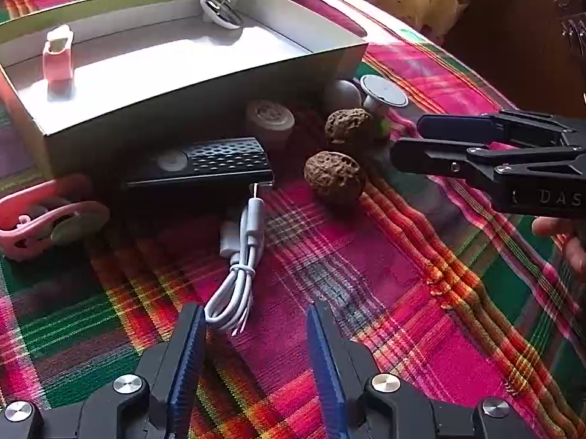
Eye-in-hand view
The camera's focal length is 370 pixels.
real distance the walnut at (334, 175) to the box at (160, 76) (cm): 13.5
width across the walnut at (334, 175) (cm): 2.9
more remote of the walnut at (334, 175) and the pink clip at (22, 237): walnut
